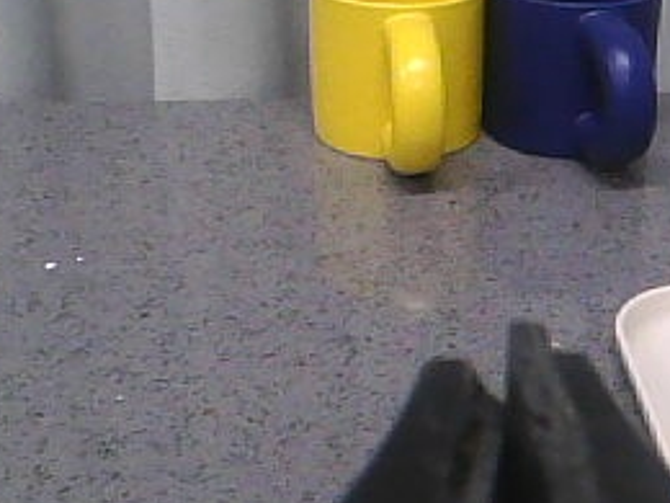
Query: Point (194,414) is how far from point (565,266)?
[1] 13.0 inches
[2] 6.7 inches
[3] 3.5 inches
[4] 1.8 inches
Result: 2
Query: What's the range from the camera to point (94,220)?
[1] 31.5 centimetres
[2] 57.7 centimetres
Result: 2
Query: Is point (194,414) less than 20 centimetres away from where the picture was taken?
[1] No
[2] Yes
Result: 1
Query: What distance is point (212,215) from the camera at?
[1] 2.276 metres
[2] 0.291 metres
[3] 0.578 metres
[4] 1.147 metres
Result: 3
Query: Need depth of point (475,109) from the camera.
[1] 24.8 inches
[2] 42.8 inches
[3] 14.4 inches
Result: 1
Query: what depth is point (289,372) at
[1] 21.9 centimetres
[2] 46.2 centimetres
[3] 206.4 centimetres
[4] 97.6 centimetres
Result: 2
